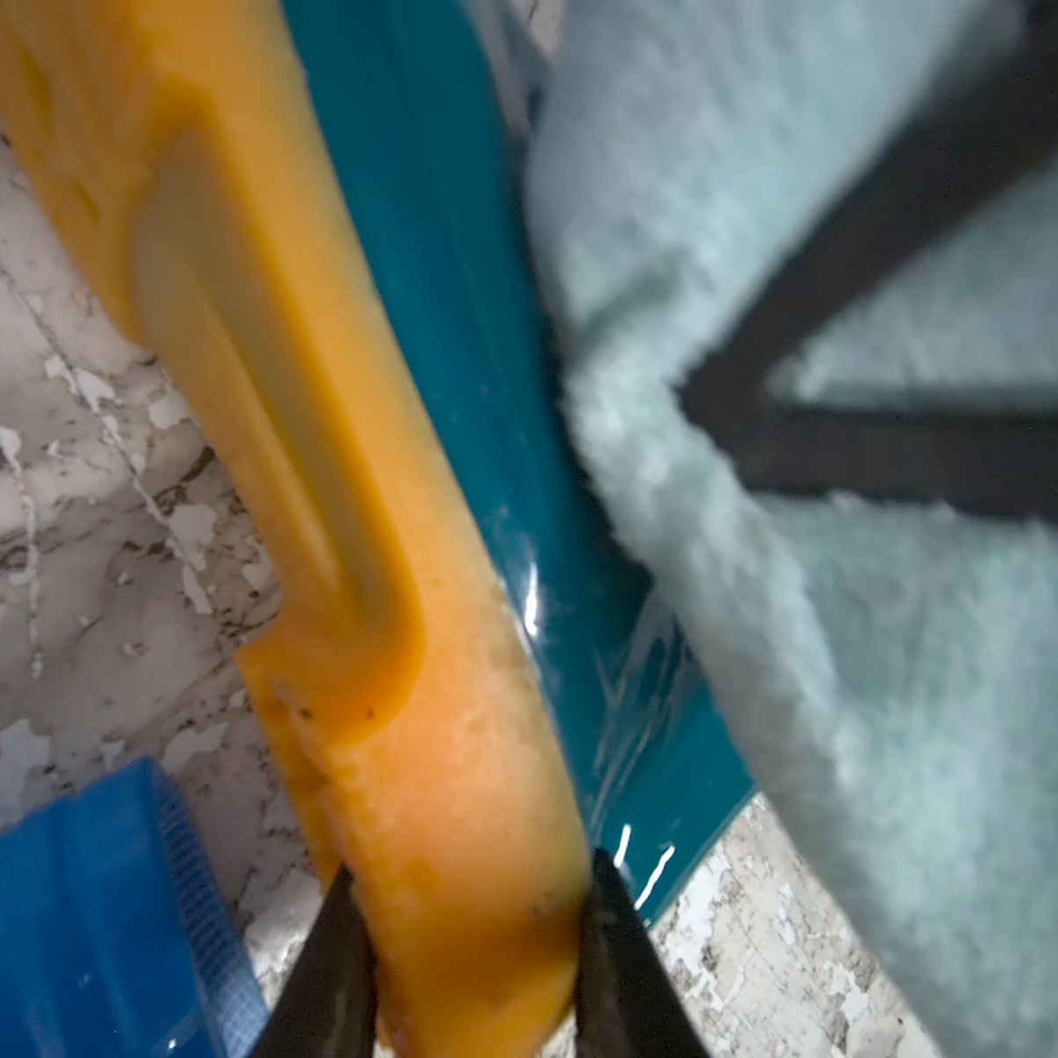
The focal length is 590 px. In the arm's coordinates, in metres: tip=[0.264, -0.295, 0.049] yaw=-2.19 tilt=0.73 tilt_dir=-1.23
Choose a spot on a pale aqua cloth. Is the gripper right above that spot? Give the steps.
Pale aqua cloth: at (1011, 703)
Where the gripper would land: (458, 874)
Error right in the picture ≈ 0.028 m
Error up in the picture ≈ 0.031 m
Picture right, in the arm's axes = (cos(yaw), sin(yaw)) = (cos(-2.19), sin(-2.19)) = (-0.580, -0.814)
Picture up, in the arm's axes = (-sin(yaw), cos(yaw)) = (0.814, -0.580)
Move = error right × picture right + error up × picture up = 0.028 × (-0.580, -0.814) + 0.031 × (0.814, -0.580) = (0.009, -0.041) m
Goal = tip + move = (0.264, -0.295) + (0.009, -0.041) = (0.273, -0.336) m
Distance to move = √(0.009² + (-0.041)²) = 0.042 m
Lined up (within 0.02 m)? 0.042 ≥ 0.02, so no
